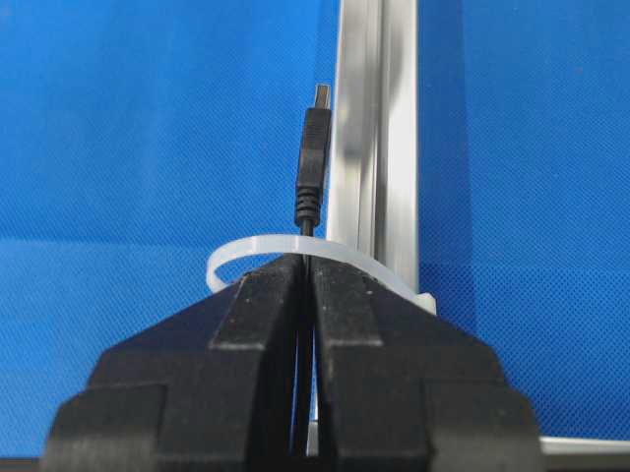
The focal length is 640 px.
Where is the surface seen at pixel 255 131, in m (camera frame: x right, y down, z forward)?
(-0.022, -0.046, 0.257)

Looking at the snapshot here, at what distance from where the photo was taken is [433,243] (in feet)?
0.760

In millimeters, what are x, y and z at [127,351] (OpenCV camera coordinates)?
(-23, 13, 81)

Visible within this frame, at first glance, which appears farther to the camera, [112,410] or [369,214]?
[369,214]

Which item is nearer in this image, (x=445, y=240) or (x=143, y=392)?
(x=143, y=392)

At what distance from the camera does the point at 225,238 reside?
0.776ft

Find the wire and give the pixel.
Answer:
[312, 162]

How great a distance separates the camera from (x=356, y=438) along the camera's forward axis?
0.067 meters

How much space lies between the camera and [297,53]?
0.889 ft

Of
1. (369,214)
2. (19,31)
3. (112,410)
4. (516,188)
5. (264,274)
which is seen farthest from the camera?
(19,31)

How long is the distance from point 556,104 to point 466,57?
0.042 metres

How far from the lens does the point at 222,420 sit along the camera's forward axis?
69 mm

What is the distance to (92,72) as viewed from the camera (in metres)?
0.272

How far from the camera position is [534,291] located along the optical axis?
0.729ft

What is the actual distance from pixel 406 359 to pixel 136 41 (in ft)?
0.785

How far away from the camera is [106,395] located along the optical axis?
0.236 ft

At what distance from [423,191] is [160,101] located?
0.114 meters

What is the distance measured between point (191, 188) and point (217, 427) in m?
0.187
